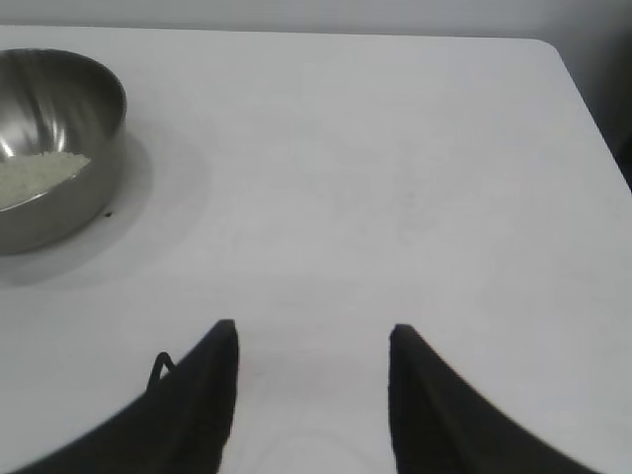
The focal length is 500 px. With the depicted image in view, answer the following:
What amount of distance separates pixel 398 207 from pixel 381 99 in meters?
0.14

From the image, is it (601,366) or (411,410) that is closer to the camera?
(411,410)

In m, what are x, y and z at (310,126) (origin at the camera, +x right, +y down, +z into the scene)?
(-0.008, -0.089, 0.453)

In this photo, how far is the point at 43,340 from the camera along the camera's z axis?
31.9 centimetres

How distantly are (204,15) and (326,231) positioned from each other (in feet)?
1.11

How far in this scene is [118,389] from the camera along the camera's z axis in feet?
0.98

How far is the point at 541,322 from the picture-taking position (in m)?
0.32

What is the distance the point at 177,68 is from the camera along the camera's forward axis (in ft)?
1.69

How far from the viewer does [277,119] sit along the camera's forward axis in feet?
1.51

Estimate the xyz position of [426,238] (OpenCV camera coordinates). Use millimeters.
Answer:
(78, 9, 369)

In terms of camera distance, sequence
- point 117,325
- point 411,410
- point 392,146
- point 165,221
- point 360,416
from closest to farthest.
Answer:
point 411,410 < point 360,416 < point 117,325 < point 165,221 < point 392,146

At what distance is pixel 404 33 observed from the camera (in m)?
0.57

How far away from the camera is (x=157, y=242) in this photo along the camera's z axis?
36.9cm

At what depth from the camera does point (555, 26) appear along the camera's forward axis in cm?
55.3

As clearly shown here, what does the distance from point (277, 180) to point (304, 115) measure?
3.42 inches

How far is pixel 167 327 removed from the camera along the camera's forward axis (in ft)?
1.06

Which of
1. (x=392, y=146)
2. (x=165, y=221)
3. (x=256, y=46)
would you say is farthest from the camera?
(x=256, y=46)

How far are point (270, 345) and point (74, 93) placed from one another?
25.6cm

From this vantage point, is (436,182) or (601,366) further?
(436,182)

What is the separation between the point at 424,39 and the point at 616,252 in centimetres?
30.3

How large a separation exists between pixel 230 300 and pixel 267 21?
365 mm

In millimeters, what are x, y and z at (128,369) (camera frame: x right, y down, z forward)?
(-114, 86, 306)

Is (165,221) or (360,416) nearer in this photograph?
(360,416)
